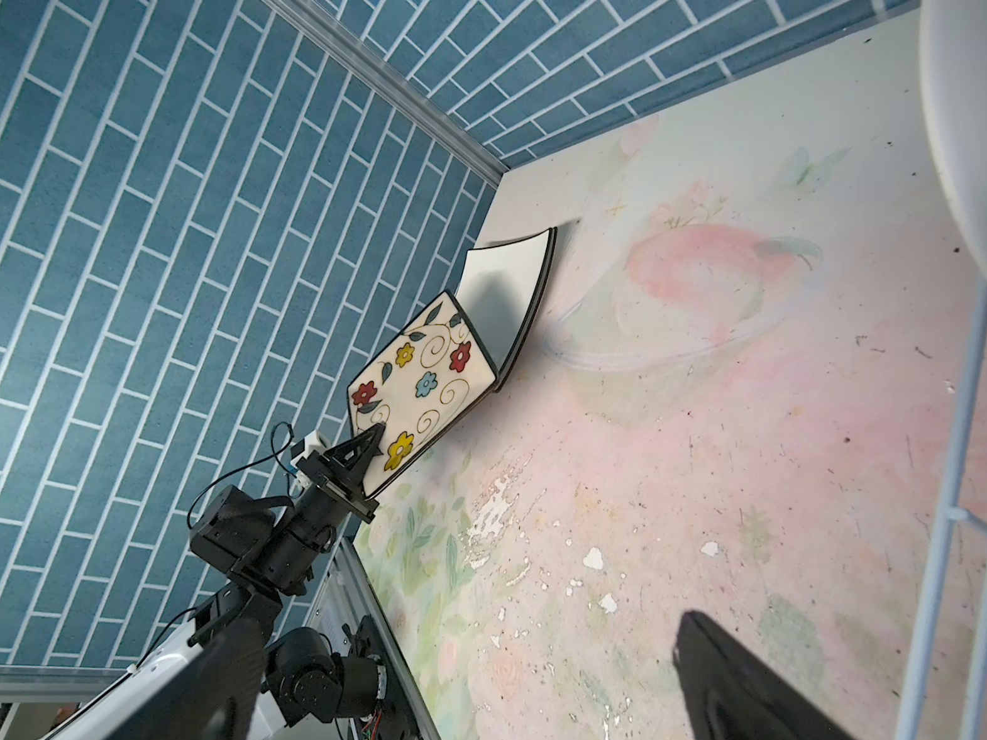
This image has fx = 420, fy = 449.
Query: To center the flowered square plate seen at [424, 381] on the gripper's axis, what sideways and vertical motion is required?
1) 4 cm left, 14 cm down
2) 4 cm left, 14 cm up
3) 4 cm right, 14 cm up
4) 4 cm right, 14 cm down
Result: 1)
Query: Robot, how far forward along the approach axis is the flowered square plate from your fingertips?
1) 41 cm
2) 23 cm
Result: 1)
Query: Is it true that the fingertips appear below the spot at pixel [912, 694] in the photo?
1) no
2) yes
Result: 1)
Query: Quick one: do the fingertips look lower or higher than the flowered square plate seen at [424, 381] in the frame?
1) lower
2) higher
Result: 1)
